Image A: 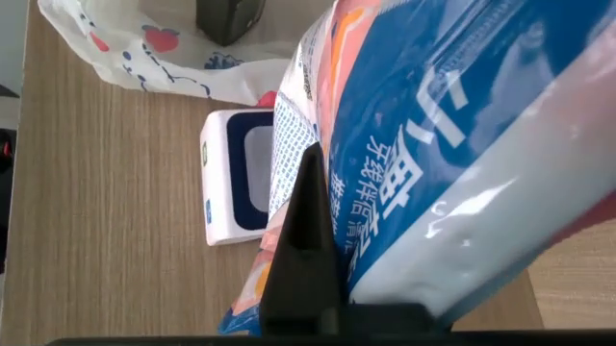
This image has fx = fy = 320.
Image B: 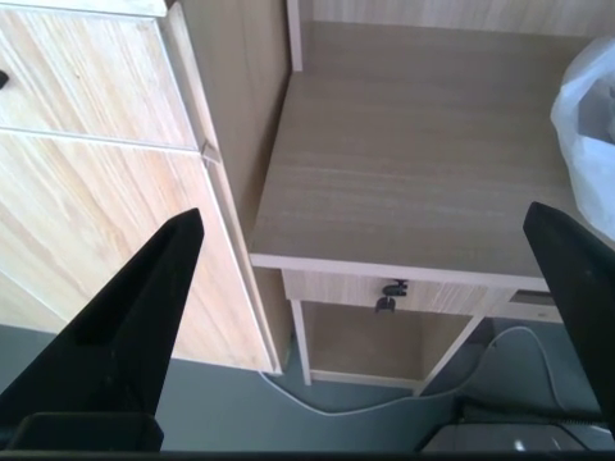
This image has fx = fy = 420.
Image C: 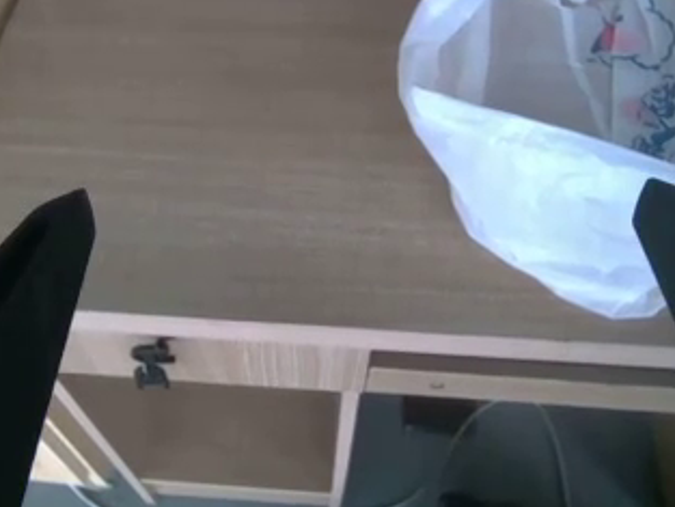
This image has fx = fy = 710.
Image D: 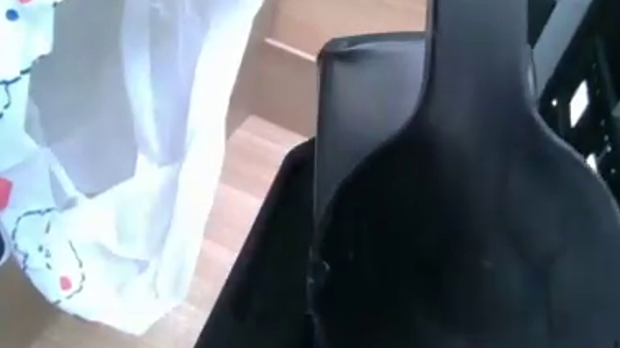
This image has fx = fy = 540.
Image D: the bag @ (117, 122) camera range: 0.506 m.
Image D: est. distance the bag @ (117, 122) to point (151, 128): 0.030 m.
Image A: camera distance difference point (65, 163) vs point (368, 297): 0.164 m.
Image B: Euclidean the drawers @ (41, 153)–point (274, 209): 0.251 m.
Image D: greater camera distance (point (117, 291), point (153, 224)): Point (153, 224).
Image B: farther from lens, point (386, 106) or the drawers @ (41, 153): Point (386, 106).
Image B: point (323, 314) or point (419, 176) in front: Point (419, 176).
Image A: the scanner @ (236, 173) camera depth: 0.212 m.
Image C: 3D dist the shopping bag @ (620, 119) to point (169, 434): 0.729 m.
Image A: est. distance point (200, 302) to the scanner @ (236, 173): 0.105 m.
